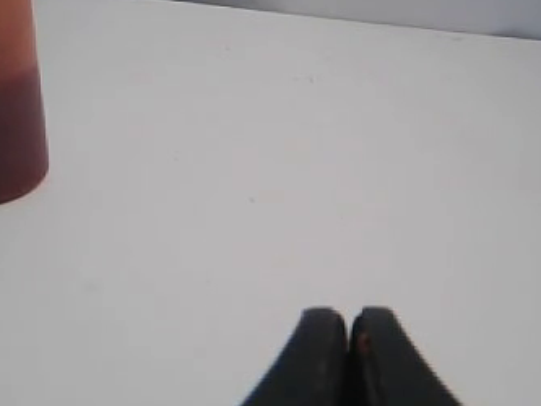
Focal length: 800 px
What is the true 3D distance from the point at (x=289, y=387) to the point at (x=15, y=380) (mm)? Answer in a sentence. In the real scene, the point at (x=289, y=387) and the point at (x=15, y=380) are separated by 281 mm, point to point.
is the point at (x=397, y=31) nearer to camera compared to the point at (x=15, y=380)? no
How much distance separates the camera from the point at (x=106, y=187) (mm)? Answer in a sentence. In this image, the depth of the point at (x=106, y=187) is roughly 472 mm.
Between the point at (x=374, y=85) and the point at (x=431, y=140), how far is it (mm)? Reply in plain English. Straight-line distance, the point at (x=431, y=140) to the point at (x=374, y=85): 90 mm.
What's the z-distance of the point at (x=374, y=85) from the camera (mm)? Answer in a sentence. From the viewpoint of this photo, the point at (x=374, y=85) is 616 mm away.
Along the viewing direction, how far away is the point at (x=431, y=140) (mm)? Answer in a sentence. The z-distance from the camera to the point at (x=431, y=140) is 547 mm.
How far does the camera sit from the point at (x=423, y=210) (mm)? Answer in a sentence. The point at (x=423, y=210) has a depth from the camera of 472 mm.
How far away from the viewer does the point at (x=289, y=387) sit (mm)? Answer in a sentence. The camera sees the point at (x=289, y=387) at a depth of 91 mm.
